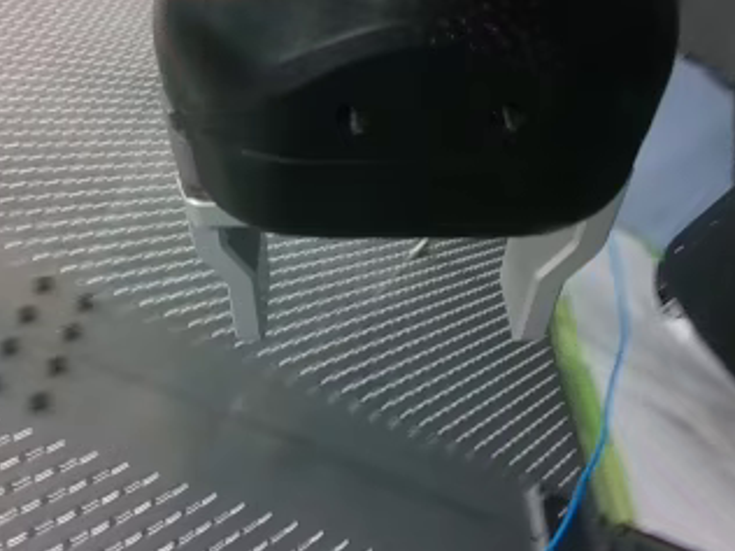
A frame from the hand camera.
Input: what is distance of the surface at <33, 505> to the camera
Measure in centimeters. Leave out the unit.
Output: 37.8
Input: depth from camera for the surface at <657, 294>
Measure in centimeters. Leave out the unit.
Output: 114.8
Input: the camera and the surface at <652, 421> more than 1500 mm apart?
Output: No
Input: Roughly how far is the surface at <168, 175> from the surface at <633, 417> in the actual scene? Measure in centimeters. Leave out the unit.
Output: 58.4
